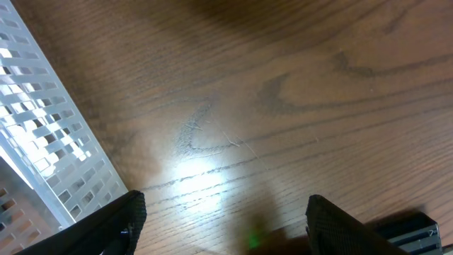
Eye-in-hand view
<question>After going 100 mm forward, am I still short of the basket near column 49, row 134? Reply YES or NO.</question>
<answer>NO</answer>
